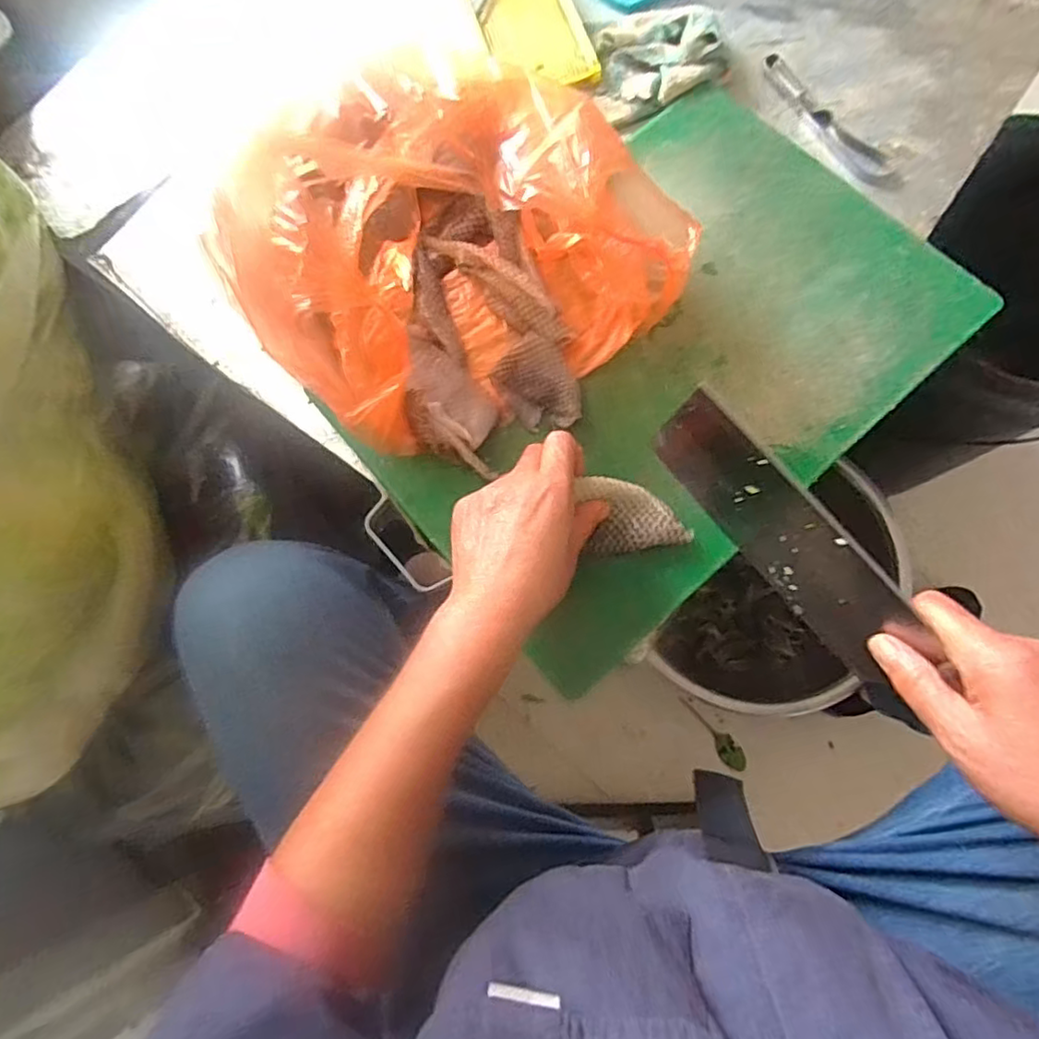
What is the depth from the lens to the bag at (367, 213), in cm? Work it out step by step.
Edges: (211, 247), (697, 247)
Real size parallel to the image plane ≈ 35.4 cm
Apparent size = 697 − 211 = 486 px
Focal length ≈ 620 px
Depth = focal length × real size ÷ apparent size = 620 × 35.4 ÷ 486 = 45.2 cm
